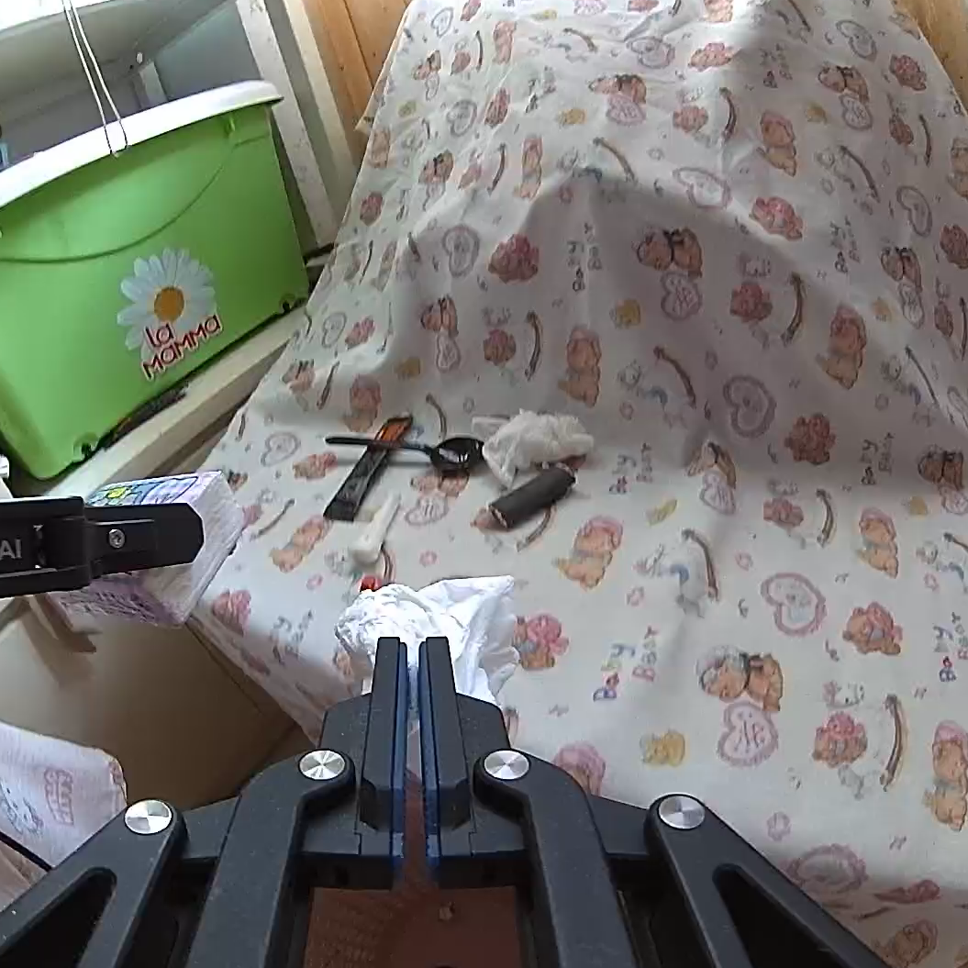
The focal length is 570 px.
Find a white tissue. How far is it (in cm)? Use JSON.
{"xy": [530, 438], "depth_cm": 32.5}
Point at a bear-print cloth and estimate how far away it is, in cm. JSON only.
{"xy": [673, 189], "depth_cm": 24.4}
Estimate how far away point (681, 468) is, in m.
0.296
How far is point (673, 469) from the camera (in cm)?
29.8
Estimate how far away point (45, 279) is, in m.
0.379
